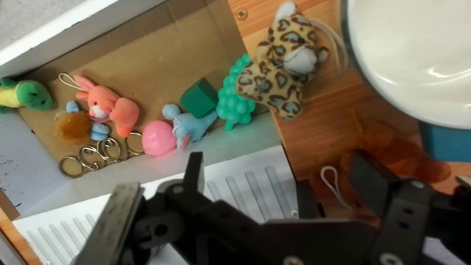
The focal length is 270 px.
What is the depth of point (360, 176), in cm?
15.0
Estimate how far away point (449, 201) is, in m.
0.11
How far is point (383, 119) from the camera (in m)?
0.18
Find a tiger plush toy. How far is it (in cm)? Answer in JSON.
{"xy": [290, 55], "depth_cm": 16.1}
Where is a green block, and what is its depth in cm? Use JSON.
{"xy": [198, 99], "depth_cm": 28.8}
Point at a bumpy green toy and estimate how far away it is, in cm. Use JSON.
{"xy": [234, 108], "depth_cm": 27.5}
